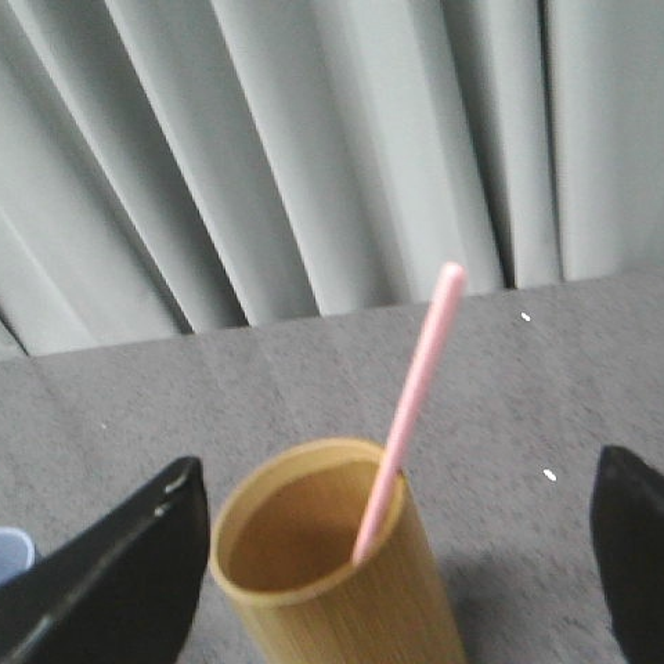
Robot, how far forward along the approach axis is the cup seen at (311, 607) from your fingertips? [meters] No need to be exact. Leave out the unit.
0.09
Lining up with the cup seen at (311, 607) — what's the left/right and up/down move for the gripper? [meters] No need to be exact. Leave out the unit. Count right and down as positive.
[-0.03, 0.11]
